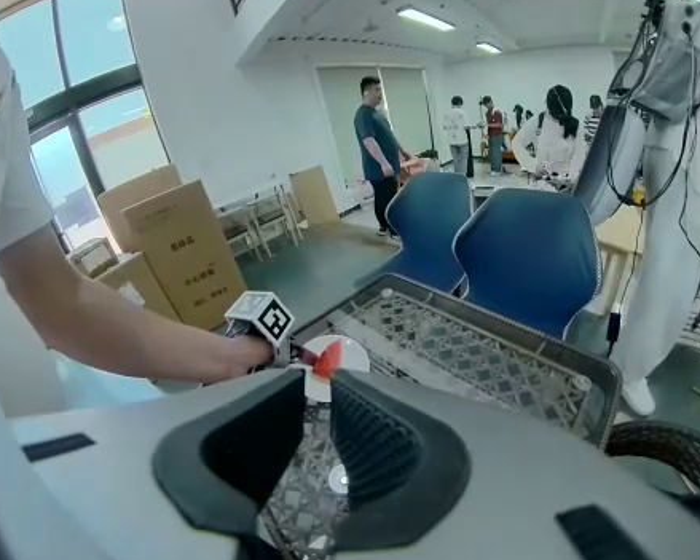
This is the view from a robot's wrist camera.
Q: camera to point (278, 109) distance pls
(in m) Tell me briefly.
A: Approximately 3.03 meters.
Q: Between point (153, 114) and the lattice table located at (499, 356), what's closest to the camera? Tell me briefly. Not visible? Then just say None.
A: It looks like the lattice table located at (499, 356) is nearer.
